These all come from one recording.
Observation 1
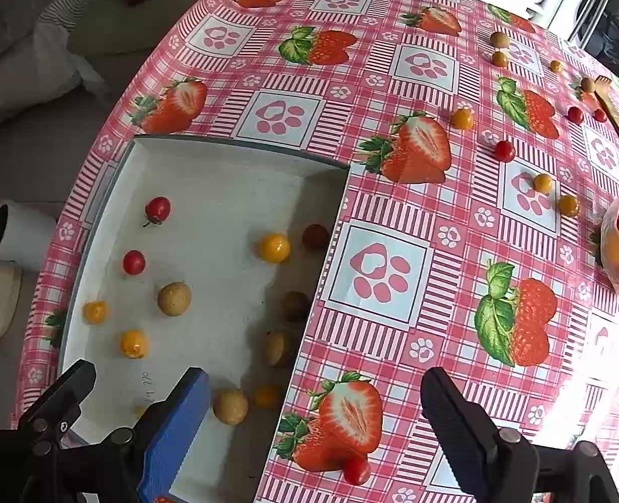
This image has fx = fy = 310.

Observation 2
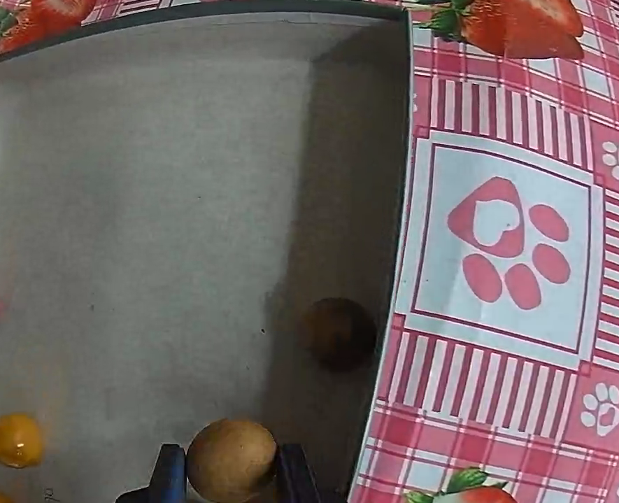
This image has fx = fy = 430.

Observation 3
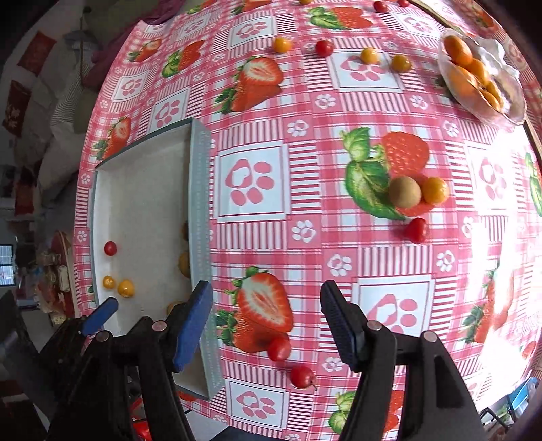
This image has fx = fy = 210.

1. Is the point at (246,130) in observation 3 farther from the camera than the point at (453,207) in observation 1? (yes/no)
no
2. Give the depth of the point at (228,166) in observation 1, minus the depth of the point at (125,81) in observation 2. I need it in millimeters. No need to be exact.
90 millimetres
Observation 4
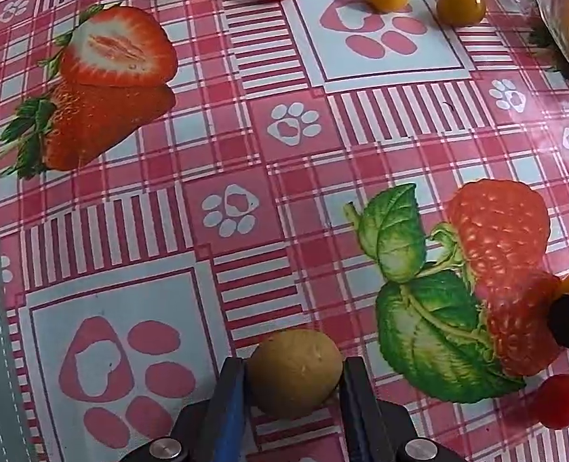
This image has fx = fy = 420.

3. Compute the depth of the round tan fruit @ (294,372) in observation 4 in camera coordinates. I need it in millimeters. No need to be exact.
104 millimetres
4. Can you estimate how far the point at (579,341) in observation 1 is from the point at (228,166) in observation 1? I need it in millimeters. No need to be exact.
365 millimetres
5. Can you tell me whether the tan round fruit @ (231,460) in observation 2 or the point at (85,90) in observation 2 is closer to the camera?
the tan round fruit @ (231,460) in observation 2
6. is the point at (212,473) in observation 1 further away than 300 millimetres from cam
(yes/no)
no
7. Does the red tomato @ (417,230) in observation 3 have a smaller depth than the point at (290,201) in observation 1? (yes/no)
yes
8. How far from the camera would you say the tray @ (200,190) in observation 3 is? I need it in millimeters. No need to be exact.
183 millimetres
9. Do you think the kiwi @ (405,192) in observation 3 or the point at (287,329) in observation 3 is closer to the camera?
the kiwi @ (405,192) in observation 3
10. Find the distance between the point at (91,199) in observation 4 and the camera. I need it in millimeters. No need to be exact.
140 millimetres
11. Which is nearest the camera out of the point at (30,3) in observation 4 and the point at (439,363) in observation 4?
the point at (439,363) in observation 4
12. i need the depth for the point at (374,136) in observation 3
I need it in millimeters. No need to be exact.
150 millimetres
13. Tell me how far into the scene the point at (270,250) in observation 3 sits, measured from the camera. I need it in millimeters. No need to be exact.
179 millimetres
